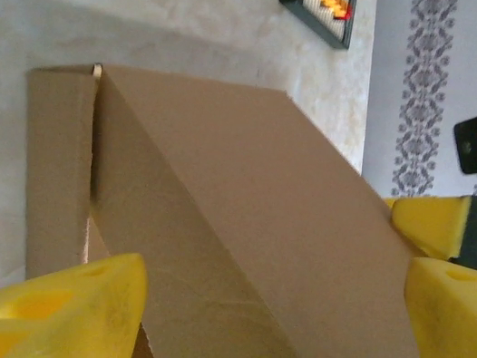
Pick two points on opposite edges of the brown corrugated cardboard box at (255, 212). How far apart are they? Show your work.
Real span ~ 18.2 cm
Opposite edges: (27, 212), (386, 212)
Span in pixels = 386 - 27 = 359 px
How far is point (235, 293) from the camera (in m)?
0.11
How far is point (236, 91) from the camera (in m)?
0.20
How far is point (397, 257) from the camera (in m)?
0.17
